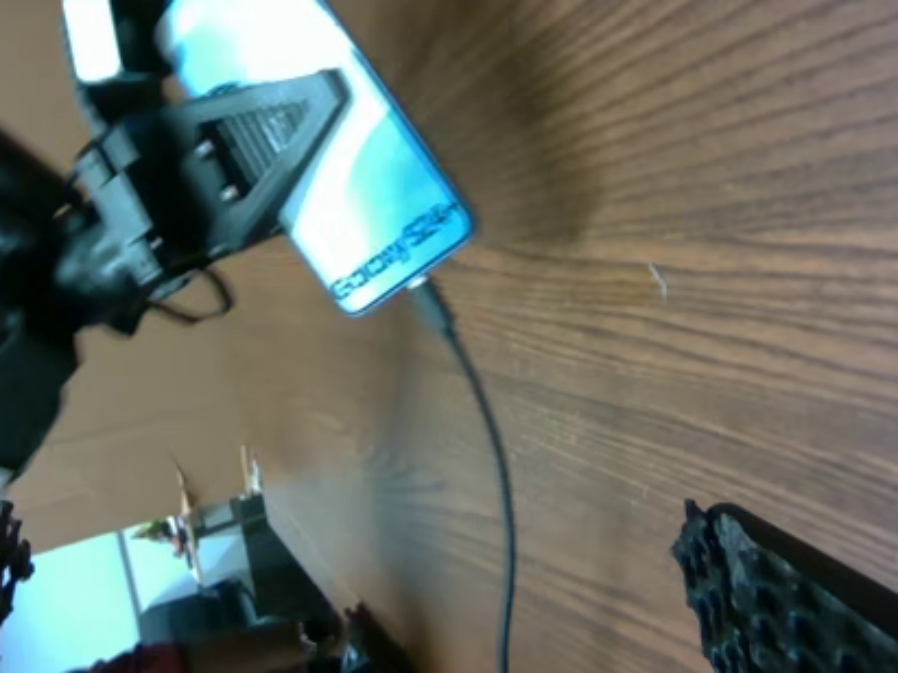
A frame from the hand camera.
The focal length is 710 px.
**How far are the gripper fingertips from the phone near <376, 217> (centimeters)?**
19.7 cm

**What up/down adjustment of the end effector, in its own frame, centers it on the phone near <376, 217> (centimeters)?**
2.5 cm down

